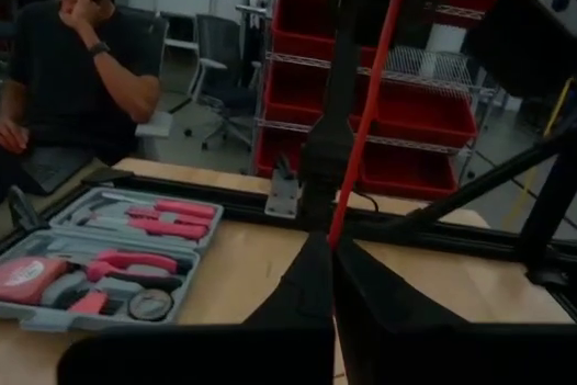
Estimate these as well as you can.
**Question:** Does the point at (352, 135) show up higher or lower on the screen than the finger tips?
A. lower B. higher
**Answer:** B. higher

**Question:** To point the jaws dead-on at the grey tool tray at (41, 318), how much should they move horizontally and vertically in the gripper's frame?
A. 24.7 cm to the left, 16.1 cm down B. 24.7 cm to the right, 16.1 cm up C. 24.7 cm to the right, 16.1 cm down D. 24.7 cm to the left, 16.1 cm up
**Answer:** A. 24.7 cm to the left, 16.1 cm down

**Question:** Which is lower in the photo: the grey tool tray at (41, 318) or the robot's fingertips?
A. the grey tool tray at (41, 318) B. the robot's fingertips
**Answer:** A. the grey tool tray at (41, 318)

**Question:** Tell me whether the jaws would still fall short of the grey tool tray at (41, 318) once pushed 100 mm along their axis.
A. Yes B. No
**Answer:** A. Yes

